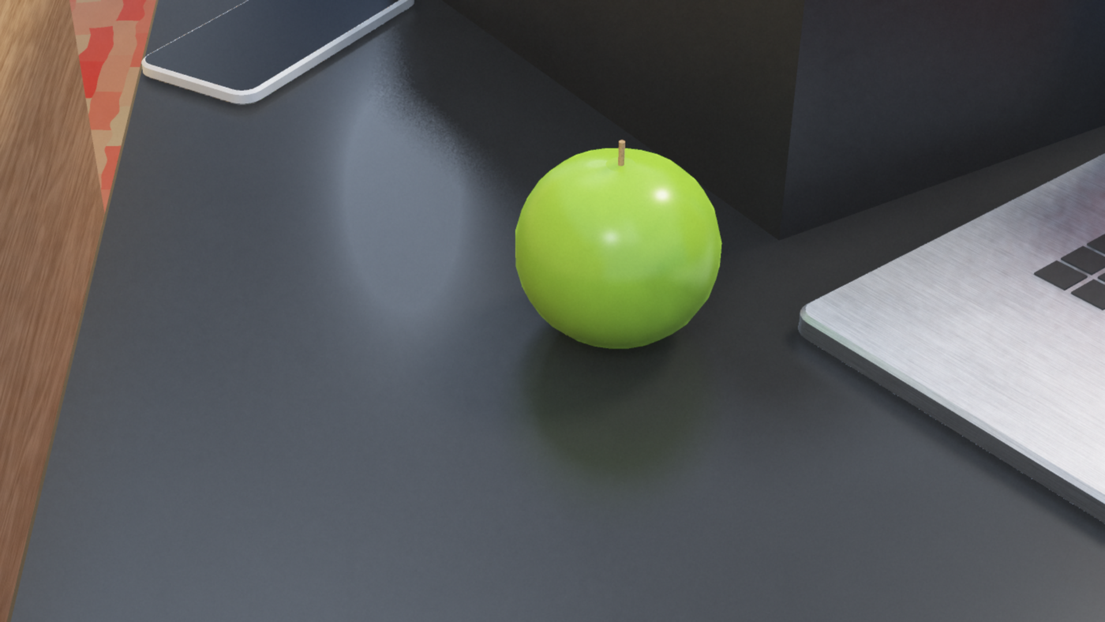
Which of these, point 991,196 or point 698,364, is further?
point 991,196

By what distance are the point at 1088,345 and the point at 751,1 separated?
0.668ft

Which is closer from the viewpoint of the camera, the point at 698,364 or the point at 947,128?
the point at 698,364

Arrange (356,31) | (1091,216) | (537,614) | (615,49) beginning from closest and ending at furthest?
(537,614), (1091,216), (615,49), (356,31)

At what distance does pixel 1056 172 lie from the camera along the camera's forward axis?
2.630ft

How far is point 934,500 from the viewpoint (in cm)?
59.9

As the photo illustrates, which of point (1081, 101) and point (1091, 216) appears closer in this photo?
point (1091, 216)

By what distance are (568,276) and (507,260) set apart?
0.331 feet

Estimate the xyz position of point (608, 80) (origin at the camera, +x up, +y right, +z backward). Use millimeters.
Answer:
(117, 29, -830)

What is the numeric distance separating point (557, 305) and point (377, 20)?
1.120 ft

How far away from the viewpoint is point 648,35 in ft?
2.584

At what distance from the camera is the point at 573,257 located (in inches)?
24.80

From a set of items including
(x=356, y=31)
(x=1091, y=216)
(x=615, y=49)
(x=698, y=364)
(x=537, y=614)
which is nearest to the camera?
(x=537, y=614)

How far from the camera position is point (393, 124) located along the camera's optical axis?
0.834 m

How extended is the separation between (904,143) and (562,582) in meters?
0.308

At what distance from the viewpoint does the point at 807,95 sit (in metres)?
0.709

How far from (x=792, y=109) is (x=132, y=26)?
196.3cm

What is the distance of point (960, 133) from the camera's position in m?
0.780

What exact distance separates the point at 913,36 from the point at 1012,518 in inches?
9.44

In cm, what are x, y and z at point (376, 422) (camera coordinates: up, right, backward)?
(-4.3, -6.8, -63.2)

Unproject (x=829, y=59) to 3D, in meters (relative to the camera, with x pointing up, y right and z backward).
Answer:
(0.108, 0.119, -0.706)

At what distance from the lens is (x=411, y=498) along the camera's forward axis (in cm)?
59.6

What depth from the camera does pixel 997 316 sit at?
26.63 inches
